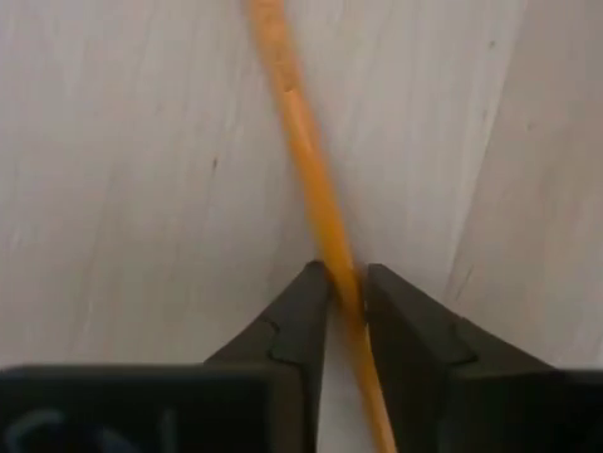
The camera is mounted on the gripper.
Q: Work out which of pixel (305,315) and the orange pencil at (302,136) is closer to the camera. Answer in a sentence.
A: Between pixel (305,315) and the orange pencil at (302,136), the one more in the foreground is pixel (305,315).
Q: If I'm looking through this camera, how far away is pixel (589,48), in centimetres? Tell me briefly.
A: Pixel (589,48) lies at roughly 10 centimetres from the camera.
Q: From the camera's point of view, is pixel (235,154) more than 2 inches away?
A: yes
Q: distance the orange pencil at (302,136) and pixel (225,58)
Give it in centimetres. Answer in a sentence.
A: The distance separating the orange pencil at (302,136) and pixel (225,58) is roughly 3 centimetres.
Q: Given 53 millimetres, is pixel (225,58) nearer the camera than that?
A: no
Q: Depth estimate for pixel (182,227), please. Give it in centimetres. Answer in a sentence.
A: From the viewpoint of this photo, pixel (182,227) is 10 centimetres away.
